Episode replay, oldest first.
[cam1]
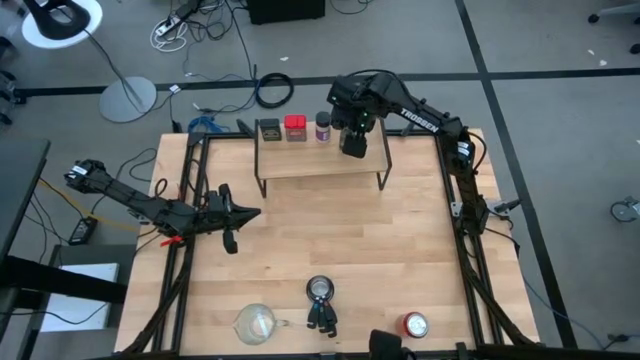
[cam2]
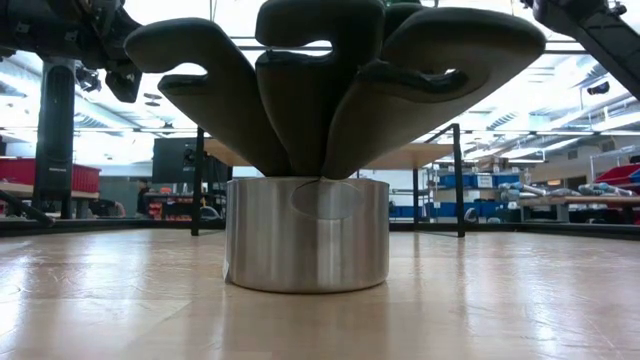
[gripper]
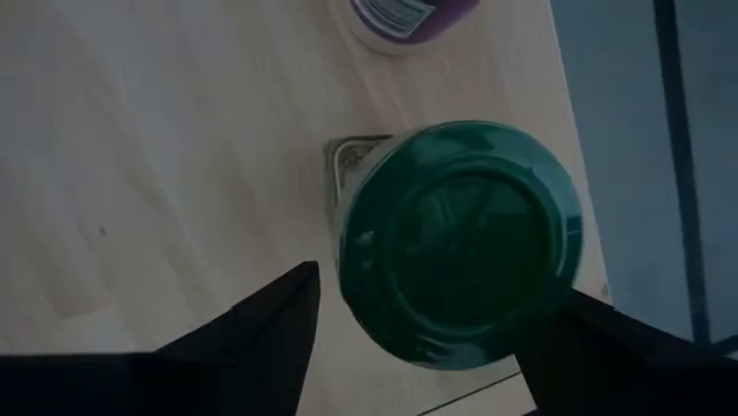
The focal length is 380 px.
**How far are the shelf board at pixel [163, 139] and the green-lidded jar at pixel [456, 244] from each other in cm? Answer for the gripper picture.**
Approx. 13.3 cm.

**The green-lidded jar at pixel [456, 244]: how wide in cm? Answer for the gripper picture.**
Approx. 4.5 cm.

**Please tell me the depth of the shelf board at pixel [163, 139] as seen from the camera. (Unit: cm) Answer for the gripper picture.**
Approx. 14.9 cm.

